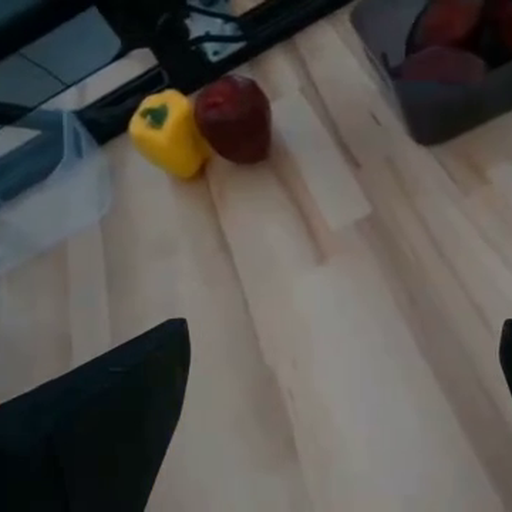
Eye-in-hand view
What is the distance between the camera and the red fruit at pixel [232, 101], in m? 0.426 m
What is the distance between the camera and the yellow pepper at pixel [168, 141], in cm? 46.2 cm
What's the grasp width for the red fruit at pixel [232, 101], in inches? 2.8 in
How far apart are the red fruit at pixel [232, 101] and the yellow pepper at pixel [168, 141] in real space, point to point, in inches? 3.3 in
